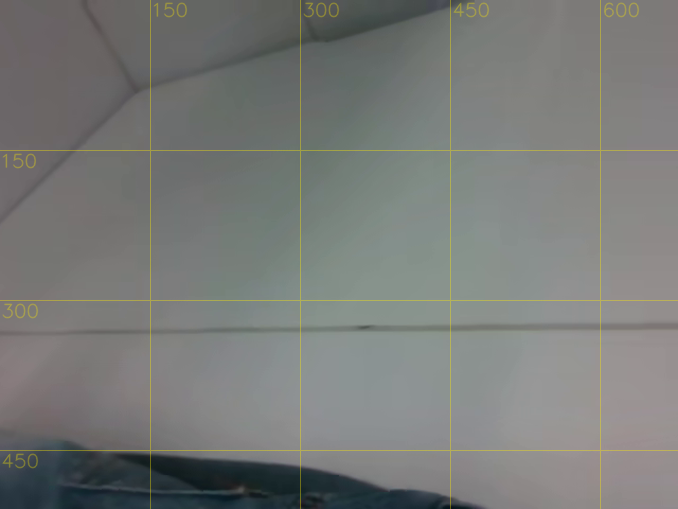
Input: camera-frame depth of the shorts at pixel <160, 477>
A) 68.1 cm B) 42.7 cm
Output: B
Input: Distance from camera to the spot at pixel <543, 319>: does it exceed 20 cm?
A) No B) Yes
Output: B
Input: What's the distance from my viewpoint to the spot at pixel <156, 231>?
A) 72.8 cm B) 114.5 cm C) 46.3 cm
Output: A
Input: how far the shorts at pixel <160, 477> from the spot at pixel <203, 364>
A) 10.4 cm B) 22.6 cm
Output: A
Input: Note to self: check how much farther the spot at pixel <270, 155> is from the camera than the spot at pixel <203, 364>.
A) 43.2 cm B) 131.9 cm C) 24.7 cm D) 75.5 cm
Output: C
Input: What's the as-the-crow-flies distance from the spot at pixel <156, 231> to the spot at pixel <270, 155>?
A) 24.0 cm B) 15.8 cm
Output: B
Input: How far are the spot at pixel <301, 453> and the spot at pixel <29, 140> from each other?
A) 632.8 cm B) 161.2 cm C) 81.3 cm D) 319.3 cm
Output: C
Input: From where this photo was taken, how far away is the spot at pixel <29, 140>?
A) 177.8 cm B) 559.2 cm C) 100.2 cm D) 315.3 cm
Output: C
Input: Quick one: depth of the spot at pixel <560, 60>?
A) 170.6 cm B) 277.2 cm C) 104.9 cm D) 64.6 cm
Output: D
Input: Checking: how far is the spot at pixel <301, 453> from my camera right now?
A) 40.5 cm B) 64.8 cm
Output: A
